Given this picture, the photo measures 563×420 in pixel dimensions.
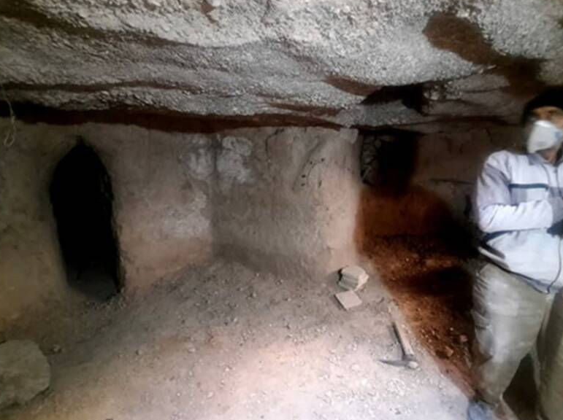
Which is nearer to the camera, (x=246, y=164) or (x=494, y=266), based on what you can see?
(x=494, y=266)

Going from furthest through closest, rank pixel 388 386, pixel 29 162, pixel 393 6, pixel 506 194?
pixel 29 162
pixel 388 386
pixel 506 194
pixel 393 6

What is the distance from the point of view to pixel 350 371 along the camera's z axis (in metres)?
2.26

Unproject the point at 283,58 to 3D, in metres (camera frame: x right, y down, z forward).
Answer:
(0.01, -0.62, 1.57)

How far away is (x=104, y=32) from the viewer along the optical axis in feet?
4.21

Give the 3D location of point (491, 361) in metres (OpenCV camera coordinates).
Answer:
(1.02, 0.74, 1.80)

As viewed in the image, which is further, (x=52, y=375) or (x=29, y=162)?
(x=29, y=162)

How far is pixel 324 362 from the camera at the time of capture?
2335 millimetres

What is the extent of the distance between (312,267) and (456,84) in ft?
5.53

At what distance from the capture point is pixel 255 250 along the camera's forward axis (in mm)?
3228

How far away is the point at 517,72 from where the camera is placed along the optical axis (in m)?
1.90

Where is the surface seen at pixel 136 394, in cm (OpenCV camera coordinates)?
(-82, 105, 217)

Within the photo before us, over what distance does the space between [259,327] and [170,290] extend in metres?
0.90

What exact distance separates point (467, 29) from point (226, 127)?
2103mm

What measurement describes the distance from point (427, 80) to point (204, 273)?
2.31 m

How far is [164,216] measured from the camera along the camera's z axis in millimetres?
3234

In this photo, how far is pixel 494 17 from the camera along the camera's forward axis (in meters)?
1.30

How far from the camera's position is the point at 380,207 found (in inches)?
183

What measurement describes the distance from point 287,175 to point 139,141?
3.93 ft

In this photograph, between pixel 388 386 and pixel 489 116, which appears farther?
pixel 489 116

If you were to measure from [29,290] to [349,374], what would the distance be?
233 centimetres

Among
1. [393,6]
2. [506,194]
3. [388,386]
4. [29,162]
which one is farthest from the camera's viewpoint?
[29,162]

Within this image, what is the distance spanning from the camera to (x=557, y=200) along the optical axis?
162 cm
